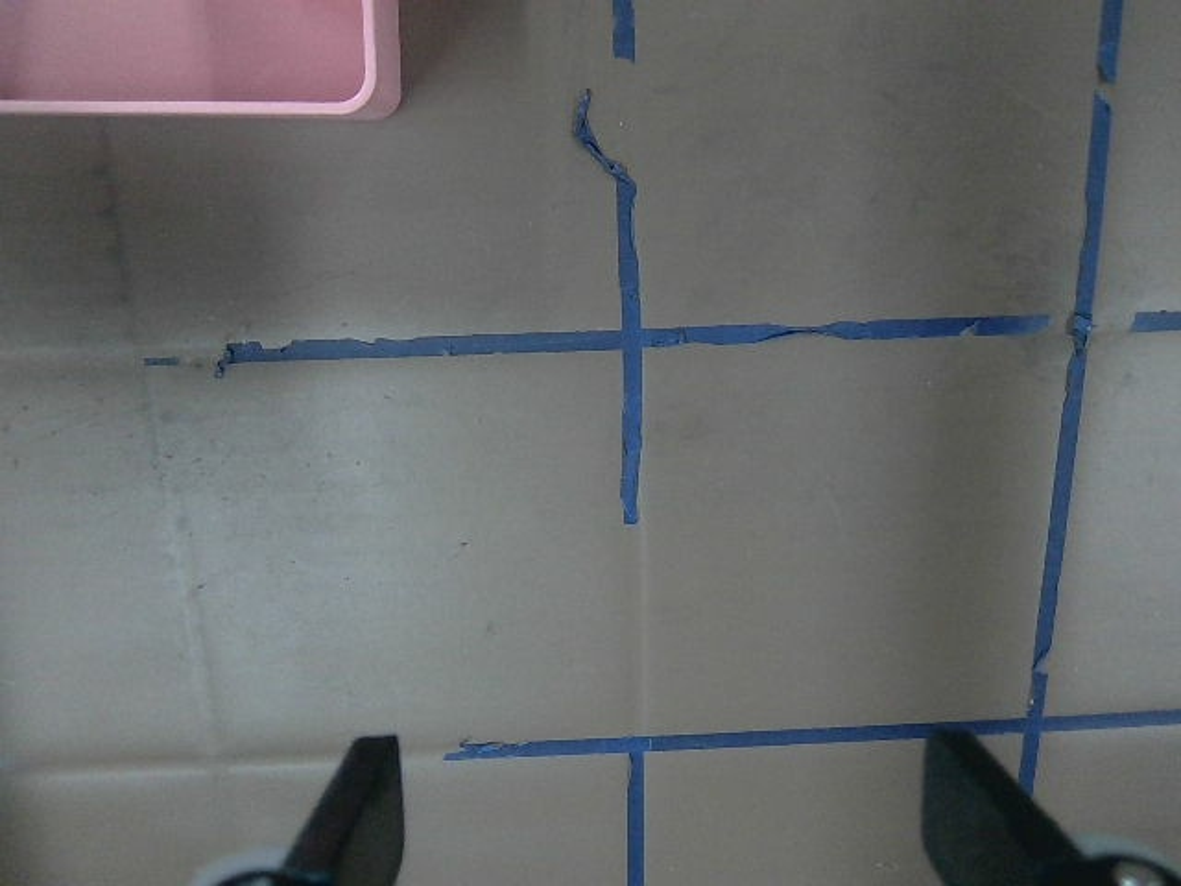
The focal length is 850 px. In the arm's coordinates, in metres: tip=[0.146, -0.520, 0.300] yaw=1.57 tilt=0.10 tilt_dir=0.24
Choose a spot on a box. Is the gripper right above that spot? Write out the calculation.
Box: pixel (183, 74)
Going straight down, the gripper lands at: (604, 443)
Error right in the image ≈ -0.198 m
Error up in the image ≈ 0.187 m
Image right, in the arm's axes = (cos(yaw), sin(yaw)) = (cos(1.57), sin(1.57)) = (0.001, 1.000)
Image up, in the arm's axes = (-sin(yaw), cos(yaw)) = (-1.000, 0.001)
Move = error right × image right + error up × image up = -0.198 × (0.001, 1.000) + 0.187 × (-1.000, 0.001) = (-0.187, -0.198) m
Target = tip + move = (0.146, -0.520) + (-0.187, -0.198) = (-0.041, -0.718) m
Length of the move = √((-0.187)² + (-0.198)²) = 0.272 m
Lined up (within 0.02 m)? 0.272 ≥ 0.02, so no
